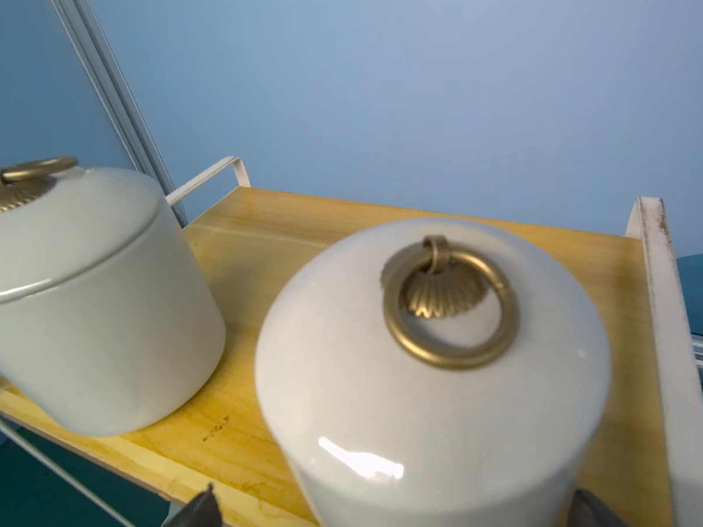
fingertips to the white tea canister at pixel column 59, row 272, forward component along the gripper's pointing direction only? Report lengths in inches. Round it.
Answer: Approximately 2 in.
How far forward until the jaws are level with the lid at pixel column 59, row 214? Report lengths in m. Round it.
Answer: It's 0.06 m.
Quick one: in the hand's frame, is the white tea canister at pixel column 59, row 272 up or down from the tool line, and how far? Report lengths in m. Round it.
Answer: Move 0.04 m up.
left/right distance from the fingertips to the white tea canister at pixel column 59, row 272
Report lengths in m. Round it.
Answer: Looks like 0.10 m to the left.
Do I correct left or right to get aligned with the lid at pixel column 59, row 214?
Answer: My answer: left.
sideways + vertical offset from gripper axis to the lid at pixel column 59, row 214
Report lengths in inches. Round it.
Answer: It's 4 in to the left and 2 in up.
